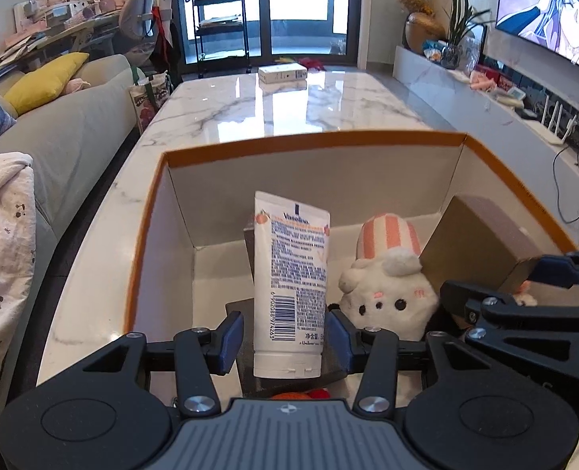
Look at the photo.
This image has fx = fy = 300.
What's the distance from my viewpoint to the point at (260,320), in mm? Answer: 147 millimeters
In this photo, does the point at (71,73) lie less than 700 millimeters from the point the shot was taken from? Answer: nope
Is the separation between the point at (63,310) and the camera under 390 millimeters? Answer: yep
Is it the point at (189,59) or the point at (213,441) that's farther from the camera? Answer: the point at (189,59)
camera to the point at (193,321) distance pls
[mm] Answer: 237 millimeters
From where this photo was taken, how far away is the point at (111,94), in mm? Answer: 979 millimeters
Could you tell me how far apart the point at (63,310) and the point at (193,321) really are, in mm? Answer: 157 millimeters
